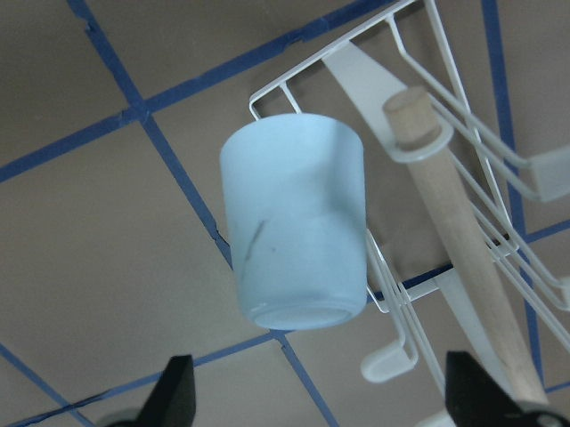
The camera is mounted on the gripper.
I'm about to grab the pale blue IKEA cup. How wide is it?
=> 57 mm.
Figure out the length of the pale blue IKEA cup.
=> 87 mm.
